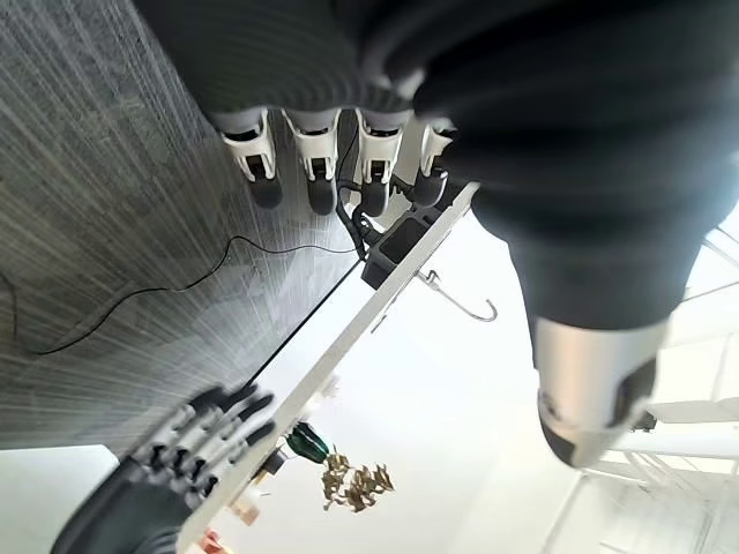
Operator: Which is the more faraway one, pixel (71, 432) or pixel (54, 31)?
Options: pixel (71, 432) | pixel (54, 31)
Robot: pixel (71, 432)
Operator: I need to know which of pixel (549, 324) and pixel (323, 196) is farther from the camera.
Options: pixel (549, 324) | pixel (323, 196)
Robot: pixel (323, 196)
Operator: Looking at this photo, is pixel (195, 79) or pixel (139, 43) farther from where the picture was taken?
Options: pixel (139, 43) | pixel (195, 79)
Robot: pixel (139, 43)
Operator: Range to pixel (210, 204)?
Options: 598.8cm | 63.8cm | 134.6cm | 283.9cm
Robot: 134.6cm
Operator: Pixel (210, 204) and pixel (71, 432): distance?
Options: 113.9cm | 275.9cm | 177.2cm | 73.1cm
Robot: 113.9cm
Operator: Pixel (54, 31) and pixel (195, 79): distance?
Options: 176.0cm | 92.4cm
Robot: 92.4cm
